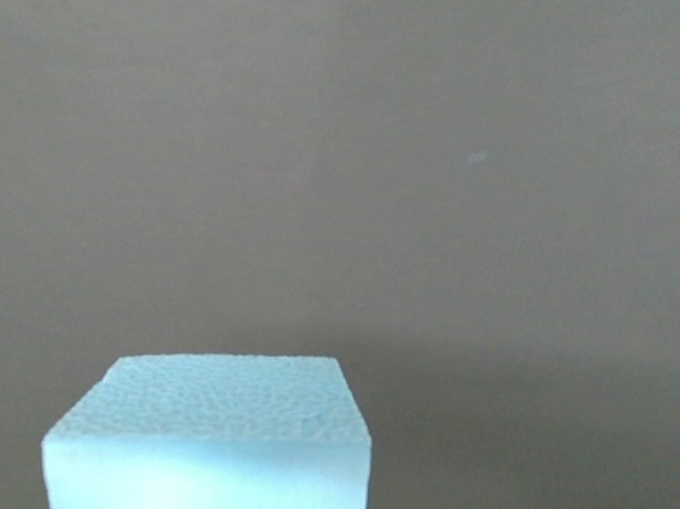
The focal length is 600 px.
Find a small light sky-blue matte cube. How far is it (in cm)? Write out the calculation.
Position in the image: (193, 452)
Edge pixels: (43, 461), (370, 461)
Size in the image = 370 − 43 = 327 px
Actual size ≈ 6.2 cm
Depth = focal length × actual size ÷ size in the image = 600 × 6.2 ÷ 327 = 11.4 cm
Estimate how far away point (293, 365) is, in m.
0.158
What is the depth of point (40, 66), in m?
0.481
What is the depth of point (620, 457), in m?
0.553
